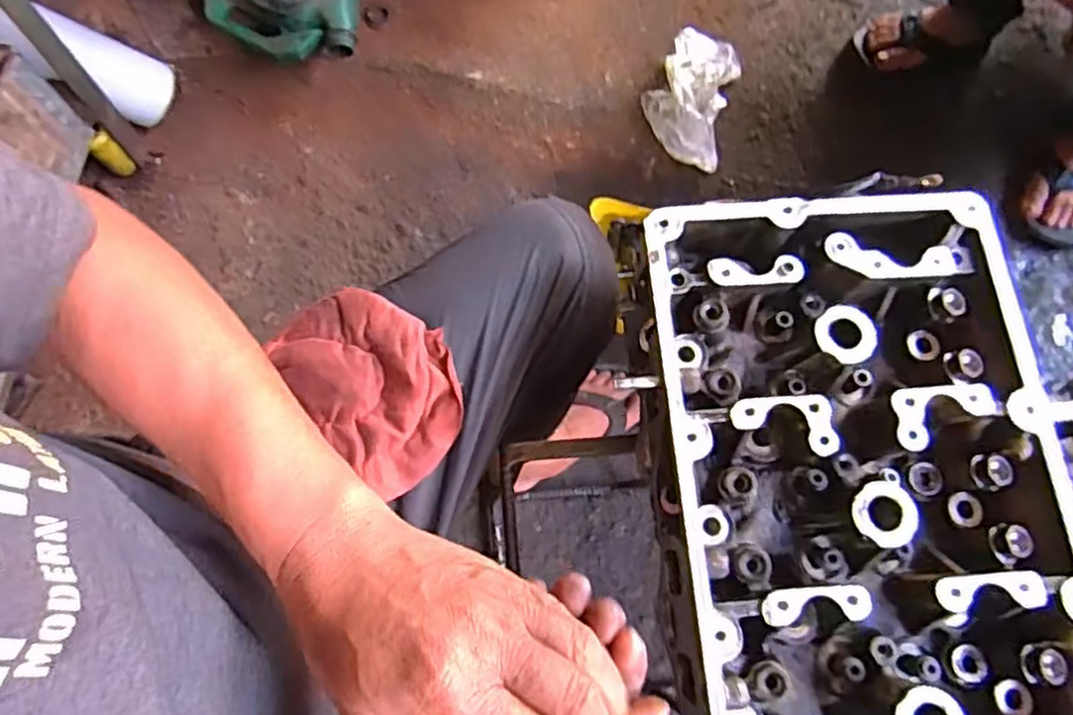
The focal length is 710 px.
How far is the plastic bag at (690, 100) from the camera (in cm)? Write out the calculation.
Edge pixels: (705, 32), (674, 161)
True span ≈ 20.0 cm
Apparent span = √((705 - 674)² + (161 - 32)²) = 133 px
Depth = focal length × true span / apparent span = 710 × 20.0 / 133 = 106.8 cm
